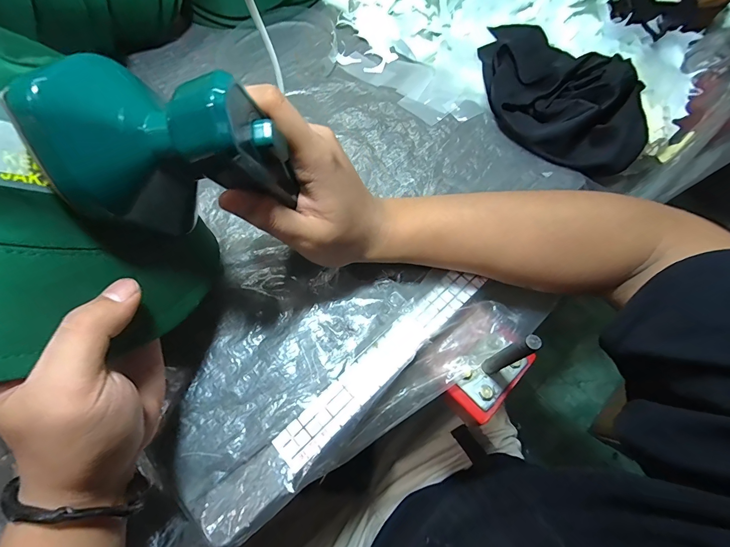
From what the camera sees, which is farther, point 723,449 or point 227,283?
point 227,283

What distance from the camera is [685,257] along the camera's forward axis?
24.3 centimetres

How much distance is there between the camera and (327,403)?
260mm

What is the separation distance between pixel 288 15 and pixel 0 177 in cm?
44.6

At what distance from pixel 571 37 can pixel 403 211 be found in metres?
0.38

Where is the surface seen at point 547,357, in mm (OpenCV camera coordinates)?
(591, 272, 1123)

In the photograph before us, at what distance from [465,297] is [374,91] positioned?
0.27 metres

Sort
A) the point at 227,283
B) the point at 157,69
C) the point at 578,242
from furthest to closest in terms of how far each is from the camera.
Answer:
the point at 157,69, the point at 227,283, the point at 578,242

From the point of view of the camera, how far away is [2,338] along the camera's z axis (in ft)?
0.46

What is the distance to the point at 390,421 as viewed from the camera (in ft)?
0.91

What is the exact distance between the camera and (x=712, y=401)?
209 mm

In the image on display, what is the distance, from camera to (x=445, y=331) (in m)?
0.28

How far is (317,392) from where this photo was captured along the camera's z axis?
0.26 meters

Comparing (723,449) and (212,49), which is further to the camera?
(212,49)

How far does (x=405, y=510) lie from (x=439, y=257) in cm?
33.9

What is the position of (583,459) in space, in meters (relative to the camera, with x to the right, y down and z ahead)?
(0.604, 0.513, 0.958)

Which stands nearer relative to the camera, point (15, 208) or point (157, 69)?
point (15, 208)

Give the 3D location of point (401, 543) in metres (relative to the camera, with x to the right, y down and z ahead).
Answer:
(0.041, 0.300, 0.385)

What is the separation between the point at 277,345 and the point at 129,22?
15.74 inches

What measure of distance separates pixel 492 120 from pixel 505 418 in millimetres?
445

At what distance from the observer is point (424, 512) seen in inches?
15.71

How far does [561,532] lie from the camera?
0.802 feet

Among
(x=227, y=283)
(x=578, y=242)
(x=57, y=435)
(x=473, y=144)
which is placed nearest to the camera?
(x=57, y=435)
